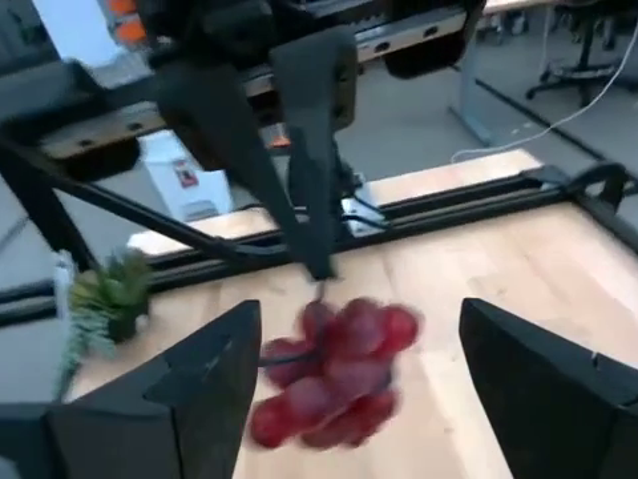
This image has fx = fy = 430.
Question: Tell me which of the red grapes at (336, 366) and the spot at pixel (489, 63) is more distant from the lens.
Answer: the spot at pixel (489, 63)

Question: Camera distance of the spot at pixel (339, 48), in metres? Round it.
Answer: 0.14 m

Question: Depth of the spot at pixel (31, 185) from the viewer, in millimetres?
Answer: 528 mm

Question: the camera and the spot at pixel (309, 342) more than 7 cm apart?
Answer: yes

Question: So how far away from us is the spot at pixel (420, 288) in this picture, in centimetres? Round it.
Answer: 56 cm

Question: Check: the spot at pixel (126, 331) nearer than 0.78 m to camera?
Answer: yes

